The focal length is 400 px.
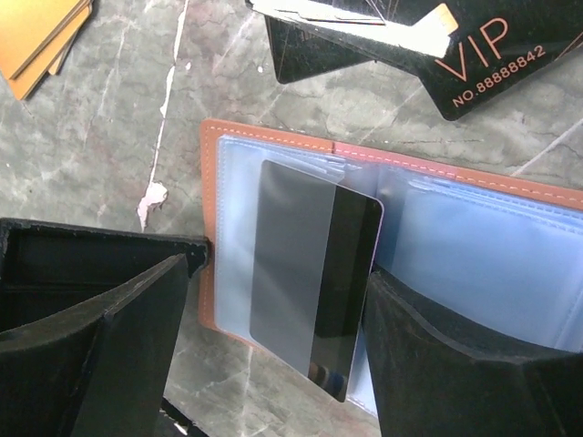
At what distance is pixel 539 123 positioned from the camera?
116mm

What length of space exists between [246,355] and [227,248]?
0.06 metres

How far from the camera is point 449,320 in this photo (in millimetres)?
87

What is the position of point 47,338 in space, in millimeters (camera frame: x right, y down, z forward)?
(-45, 22, 72)

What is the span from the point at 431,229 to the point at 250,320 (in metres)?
0.09

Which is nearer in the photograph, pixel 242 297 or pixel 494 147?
pixel 494 147

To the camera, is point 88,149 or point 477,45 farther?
point 88,149

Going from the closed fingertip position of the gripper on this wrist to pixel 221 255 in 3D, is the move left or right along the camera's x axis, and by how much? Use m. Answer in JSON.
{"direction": "left", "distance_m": 0.025}

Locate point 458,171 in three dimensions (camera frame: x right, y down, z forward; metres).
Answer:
(0.054, -0.015, 0.128)

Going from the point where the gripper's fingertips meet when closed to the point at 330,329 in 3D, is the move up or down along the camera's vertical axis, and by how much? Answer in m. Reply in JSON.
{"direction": "down", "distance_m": 0.025}

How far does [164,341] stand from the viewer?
0.404ft

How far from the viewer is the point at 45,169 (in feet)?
0.79

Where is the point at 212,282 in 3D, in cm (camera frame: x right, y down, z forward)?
(-3.8, 3.1, 19.1)

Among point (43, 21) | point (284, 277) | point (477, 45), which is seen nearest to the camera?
point (477, 45)

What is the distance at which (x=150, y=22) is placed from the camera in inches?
6.76

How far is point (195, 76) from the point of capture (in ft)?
0.55

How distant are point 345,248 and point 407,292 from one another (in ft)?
0.12

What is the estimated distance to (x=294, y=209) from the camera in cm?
15.3

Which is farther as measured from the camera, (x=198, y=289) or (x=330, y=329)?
(x=198, y=289)

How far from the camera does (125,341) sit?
0.09m

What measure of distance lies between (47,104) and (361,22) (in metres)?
0.19

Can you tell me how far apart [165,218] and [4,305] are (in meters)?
0.08

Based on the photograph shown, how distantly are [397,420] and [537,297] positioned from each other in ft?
0.20

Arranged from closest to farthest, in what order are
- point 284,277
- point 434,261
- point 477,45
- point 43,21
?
point 477,45
point 434,261
point 284,277
point 43,21

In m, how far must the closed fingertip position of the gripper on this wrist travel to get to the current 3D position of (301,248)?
0.01

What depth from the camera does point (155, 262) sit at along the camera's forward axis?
0.17m

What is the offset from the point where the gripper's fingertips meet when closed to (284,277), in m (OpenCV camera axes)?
(0.005, 0.006, 0.013)
